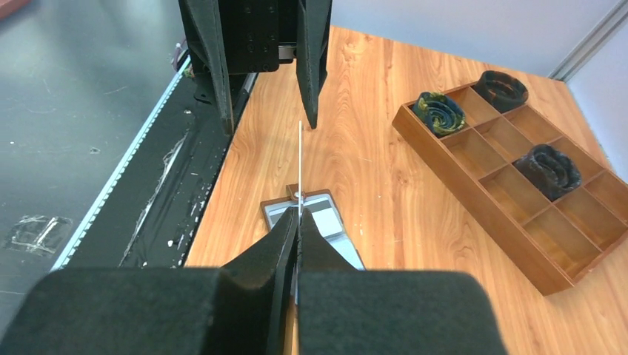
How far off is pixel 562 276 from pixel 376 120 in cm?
35.2

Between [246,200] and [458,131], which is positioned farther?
[458,131]

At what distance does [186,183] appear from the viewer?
0.435 metres

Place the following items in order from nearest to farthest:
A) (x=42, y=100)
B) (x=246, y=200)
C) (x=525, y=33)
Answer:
(x=246, y=200) < (x=42, y=100) < (x=525, y=33)

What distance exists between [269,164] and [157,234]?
0.585 feet

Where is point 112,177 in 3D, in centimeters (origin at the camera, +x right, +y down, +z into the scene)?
(-26.2, 0.2, 41.8)

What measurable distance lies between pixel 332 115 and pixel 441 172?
20.8 centimetres

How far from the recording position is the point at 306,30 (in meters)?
0.178

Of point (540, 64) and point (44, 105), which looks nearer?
point (44, 105)

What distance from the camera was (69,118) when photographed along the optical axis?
1.504 feet

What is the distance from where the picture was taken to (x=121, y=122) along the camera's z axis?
471 mm

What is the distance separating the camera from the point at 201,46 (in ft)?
0.657

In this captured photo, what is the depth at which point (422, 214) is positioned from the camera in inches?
18.65

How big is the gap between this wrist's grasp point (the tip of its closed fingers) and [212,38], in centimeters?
10.6

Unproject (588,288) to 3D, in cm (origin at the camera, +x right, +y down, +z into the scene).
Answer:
(39.6, 16.0, 45.1)

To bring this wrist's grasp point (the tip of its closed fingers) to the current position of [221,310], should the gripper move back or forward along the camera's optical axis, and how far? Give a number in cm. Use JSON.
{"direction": "back", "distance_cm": 11.1}

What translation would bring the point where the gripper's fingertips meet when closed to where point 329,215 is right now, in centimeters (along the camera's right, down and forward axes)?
(3.1, 3.4, 28.2)

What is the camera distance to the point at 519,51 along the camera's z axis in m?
0.779

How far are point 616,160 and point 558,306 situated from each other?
0.397m

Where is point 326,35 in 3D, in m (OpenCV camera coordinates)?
(0.009, -0.082, 0.186)

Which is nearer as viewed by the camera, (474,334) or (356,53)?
(474,334)

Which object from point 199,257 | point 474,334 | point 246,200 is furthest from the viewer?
point 246,200

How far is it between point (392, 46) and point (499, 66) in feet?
1.009

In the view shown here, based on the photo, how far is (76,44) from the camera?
55.1cm

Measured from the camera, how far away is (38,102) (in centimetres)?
46.6

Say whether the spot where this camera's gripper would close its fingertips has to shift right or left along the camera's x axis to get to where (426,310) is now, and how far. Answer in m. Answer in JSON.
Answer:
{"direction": "right", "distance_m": 0.017}

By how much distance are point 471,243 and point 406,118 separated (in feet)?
0.727
